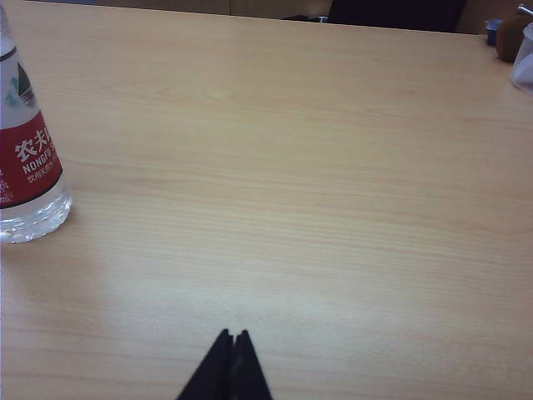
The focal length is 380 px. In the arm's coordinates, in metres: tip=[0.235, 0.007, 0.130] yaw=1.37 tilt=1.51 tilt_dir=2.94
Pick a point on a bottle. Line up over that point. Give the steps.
Bottle: pixel (36, 202)
Going straight down, the gripper lands: below the image
Error right in the image ≈ -0.150 m
Error up in the image ≈ 0.151 m
Image right, in the arm's axes = (cos(yaw), sin(yaw)) = (cos(1.37), sin(1.37)) = (0.199, 0.980)
Image up, in the arm's axes = (-sin(yaw), cos(yaw)) = (-0.980, 0.199)
Move = error right × image right + error up × image up = -0.150 × (0.199, 0.980) + 0.151 × (-0.980, 0.199) = (-0.178, -0.117) m
Target = tip + move = (0.235, 0.007) + (-0.178, -0.117) = (0.057, -0.110) m
Length of the move = √((-0.178)² + (-0.117)²) = 0.213 m
Already lined up (within 0.02 m)? 0.213 ≥ 0.02, so no
